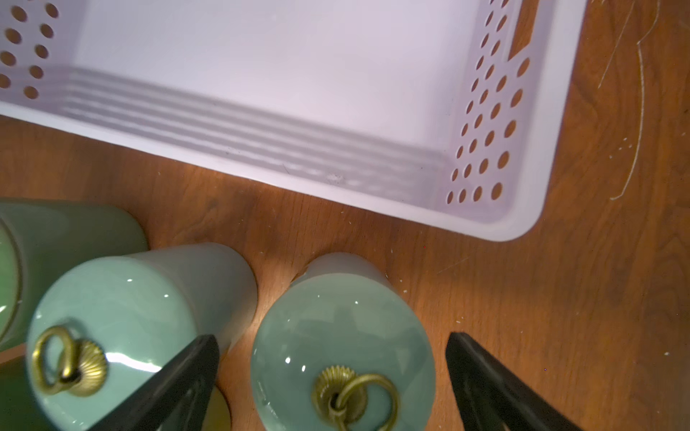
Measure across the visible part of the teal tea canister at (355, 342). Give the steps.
Physical size ≈ 7.0 cm
Opposite edges: (254, 342), (428, 342)
Size in pixels = 428 − 254 = 174 px
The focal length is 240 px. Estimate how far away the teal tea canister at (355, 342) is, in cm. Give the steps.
Depth = focal length × physical size / size in pixels = 240 × 7.0 / 174 = 9.7 cm
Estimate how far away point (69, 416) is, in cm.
10.0
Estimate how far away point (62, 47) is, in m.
0.187
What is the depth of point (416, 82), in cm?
18.4
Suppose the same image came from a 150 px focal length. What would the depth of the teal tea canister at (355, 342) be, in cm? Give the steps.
Depth = focal length × physical size / size in pixels = 150 × 7.0 / 174 = 6.0 cm
